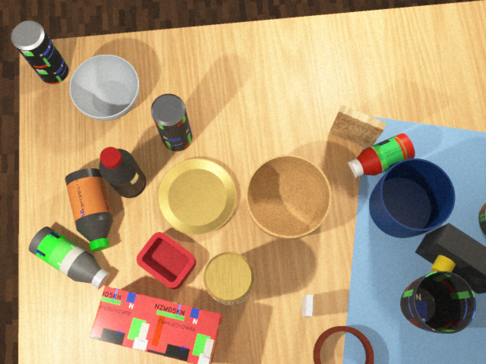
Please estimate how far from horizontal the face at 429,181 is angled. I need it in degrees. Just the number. 87
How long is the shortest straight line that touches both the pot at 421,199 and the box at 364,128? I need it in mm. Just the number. 55
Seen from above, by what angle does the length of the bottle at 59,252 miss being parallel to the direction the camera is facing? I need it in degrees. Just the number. 59
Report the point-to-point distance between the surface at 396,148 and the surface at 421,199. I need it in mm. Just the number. 103
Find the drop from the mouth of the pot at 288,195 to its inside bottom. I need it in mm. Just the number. 62
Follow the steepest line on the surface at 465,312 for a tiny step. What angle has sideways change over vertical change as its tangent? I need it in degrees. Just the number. 2
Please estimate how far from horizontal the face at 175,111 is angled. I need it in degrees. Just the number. 0
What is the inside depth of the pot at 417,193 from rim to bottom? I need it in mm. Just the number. 91
